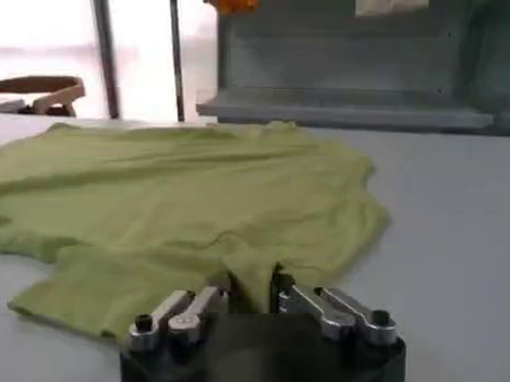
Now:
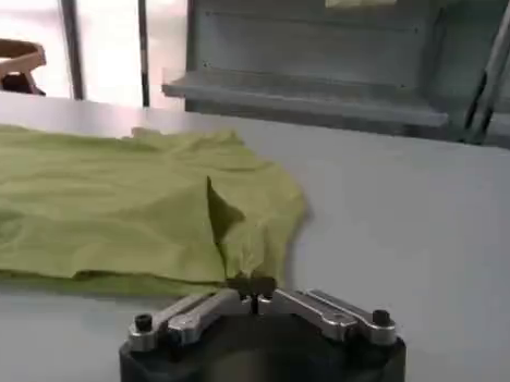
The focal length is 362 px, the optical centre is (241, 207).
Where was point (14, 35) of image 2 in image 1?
[57, 71]
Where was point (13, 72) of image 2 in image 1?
[56, 104]
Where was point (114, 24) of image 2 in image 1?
[148, 53]
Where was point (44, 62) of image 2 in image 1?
[83, 93]
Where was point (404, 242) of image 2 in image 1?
[472, 233]
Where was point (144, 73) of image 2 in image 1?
[179, 96]
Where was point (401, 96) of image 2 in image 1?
[439, 101]
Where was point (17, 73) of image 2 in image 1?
[60, 105]
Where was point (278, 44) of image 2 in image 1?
[308, 58]
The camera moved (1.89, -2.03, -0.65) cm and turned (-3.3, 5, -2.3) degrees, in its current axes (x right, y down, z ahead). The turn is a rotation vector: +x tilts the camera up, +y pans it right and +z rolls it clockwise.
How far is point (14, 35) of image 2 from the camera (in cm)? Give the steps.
Match in image 1: (57, 71)
Lens distortion: small
Without the rotation = (57, 71) rotated by (3.3, -5, 2.3) degrees = (17, 30)
Disparity in y = 30 - 35 = -5 px, too small to triangulate
Depth by eye ≈ 185.6 cm
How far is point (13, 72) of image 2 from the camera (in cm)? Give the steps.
Match in image 1: (56, 104)
Lens distortion: small
Without the rotation = (56, 104) rotated by (3.3, -5, 2.3) degrees = (15, 67)
Disparity in y = 67 - 72 = -5 px, too small to triangulate
Depth by eye ≈ 149.2 cm
